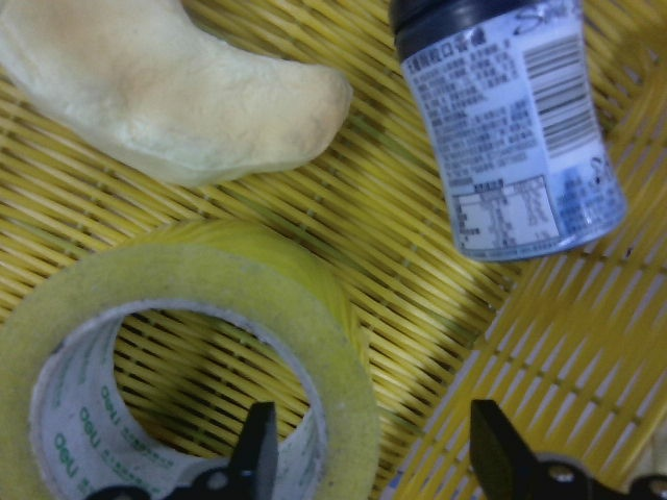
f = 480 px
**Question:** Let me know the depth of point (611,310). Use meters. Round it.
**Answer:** 0.15 m

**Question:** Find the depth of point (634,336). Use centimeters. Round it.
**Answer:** 14 cm

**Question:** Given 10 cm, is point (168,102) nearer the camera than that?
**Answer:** no

